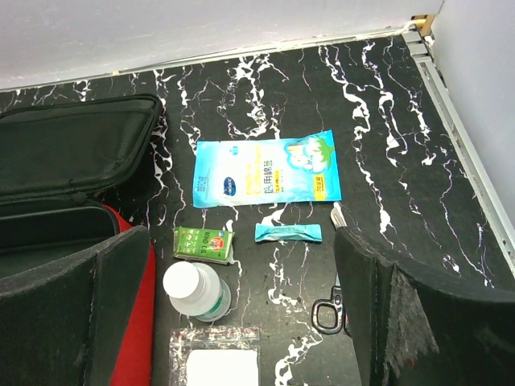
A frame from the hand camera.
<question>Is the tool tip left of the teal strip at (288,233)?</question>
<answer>yes</answer>
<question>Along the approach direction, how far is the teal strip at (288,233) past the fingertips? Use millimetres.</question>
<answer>about 108 millimetres</answer>
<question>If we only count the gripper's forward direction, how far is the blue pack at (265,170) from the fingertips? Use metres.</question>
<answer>about 0.183 metres</answer>
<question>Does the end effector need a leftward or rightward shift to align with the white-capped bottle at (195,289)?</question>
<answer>left</answer>
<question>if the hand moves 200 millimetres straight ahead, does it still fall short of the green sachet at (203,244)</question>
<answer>no</answer>
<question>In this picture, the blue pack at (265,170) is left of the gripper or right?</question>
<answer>right</answer>
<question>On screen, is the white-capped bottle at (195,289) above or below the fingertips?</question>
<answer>below</answer>
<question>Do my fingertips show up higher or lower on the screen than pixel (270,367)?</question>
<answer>higher</answer>
